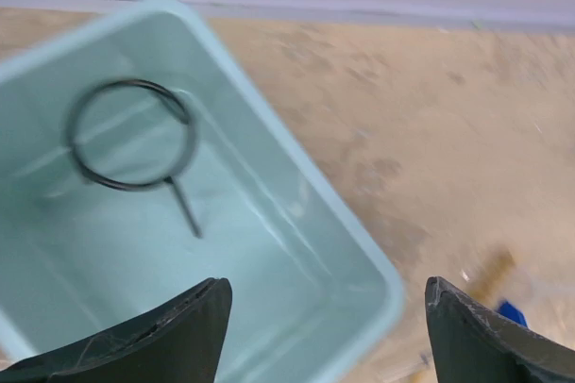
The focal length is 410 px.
Query: what sideways move puts the gripper in line with the teal bin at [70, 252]? Round it. Spell it out.
Result: left: twenty-four centimetres
Query: Is the teal bin beyond where the jaws end up after a 30 centimetres advance along their pointing direction? (Y/N)
Result: N
